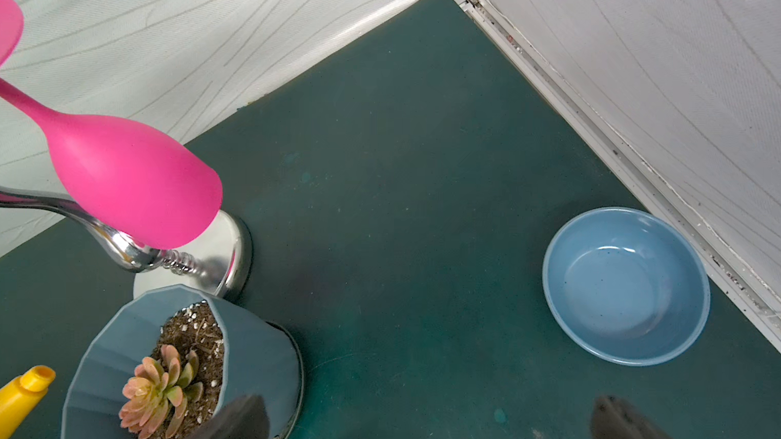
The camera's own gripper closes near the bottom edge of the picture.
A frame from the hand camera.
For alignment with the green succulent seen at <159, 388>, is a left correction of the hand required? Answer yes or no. Yes
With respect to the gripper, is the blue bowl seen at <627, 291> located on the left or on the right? Right
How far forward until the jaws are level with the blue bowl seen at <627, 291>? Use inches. About 7.4 in
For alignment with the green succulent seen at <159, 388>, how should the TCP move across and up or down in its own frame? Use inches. 7.9 in left / 5.3 in down
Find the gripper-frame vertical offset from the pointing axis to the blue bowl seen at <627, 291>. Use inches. 3.9 in down
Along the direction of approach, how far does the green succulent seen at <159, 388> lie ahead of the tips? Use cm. About 12.1 cm
